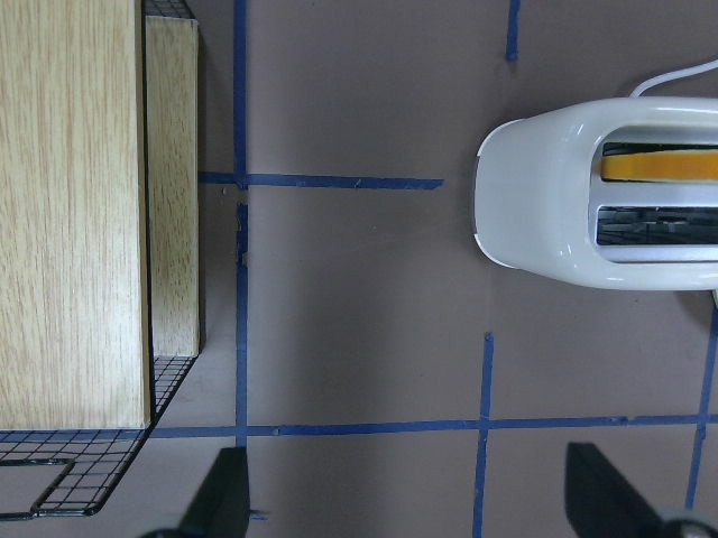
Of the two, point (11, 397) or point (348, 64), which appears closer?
point (11, 397)

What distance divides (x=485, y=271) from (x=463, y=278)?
0.072 feet

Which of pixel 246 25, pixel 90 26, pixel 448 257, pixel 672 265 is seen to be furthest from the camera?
pixel 448 257

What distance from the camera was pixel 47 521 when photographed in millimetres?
485

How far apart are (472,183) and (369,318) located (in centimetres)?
16.0

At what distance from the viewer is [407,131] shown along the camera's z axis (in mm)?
473

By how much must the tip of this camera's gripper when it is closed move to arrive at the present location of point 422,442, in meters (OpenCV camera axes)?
(0.048, 0.113, 0.358)

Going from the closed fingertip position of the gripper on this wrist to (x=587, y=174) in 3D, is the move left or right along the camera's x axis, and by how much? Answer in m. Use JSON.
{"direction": "right", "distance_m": 0.130}

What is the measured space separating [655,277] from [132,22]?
35.1 cm

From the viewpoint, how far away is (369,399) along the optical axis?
506mm

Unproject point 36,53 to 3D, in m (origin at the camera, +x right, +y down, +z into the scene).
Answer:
(-0.170, -0.114, 0.271)

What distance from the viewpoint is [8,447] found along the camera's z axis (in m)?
0.44

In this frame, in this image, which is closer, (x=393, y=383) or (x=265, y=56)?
(x=265, y=56)

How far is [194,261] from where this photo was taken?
45.4 centimetres

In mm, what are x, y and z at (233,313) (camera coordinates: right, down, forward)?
(-117, 39, 478)

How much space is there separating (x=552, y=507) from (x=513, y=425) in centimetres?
10.5

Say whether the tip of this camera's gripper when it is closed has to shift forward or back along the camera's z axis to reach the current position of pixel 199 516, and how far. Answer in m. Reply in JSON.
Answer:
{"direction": "back", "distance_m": 0.048}

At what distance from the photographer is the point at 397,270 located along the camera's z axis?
0.49 m

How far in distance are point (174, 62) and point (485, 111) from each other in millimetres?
274

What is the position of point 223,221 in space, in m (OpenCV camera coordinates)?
(-0.123, -0.045, 0.465)

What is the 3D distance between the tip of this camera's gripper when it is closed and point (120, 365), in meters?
0.20

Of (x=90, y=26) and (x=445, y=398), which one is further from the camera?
(x=445, y=398)

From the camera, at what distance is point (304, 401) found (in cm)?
49.8

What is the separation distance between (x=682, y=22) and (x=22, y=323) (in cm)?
59.2

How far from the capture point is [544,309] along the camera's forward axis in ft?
1.69

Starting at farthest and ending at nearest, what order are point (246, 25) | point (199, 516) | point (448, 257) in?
point (448, 257), point (246, 25), point (199, 516)

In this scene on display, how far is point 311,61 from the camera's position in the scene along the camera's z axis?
1.491ft
